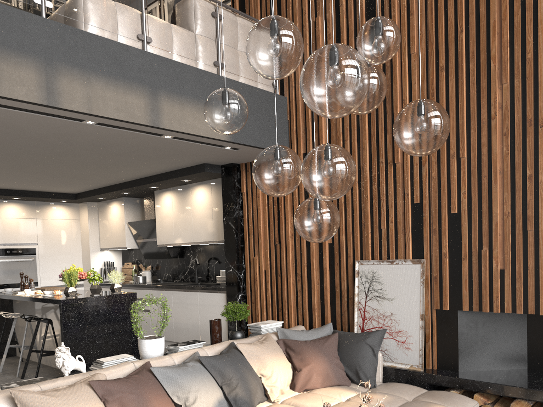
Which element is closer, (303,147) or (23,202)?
(303,147)

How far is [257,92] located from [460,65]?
6.38ft

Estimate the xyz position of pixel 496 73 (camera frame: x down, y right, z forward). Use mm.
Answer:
(-1012, 1774, 4001)

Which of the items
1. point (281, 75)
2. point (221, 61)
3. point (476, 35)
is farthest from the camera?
point (221, 61)

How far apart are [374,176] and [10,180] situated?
15.8 feet

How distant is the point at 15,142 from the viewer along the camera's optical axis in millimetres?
4498

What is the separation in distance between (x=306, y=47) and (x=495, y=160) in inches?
92.5

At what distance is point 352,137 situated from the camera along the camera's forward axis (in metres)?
4.88

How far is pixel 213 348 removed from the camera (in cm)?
381

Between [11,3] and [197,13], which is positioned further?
[11,3]

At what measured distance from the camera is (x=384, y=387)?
385cm

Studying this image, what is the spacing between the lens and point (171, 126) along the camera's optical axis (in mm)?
4277

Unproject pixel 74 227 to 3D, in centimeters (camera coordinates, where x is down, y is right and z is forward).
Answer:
(42, -342, 839)

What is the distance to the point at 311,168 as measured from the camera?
2.03 metres

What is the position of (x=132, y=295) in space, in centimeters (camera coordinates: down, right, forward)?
(107, -163, 554)

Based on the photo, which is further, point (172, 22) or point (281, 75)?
point (172, 22)

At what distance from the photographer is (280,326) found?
4800 mm

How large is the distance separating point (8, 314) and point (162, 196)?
259 cm

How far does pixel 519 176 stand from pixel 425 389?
6.30 ft

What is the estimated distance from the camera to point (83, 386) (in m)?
2.79

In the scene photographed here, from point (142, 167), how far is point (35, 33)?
2505 mm

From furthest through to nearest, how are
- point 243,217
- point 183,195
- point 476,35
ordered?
point 183,195 > point 243,217 > point 476,35

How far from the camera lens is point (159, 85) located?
4.23 m
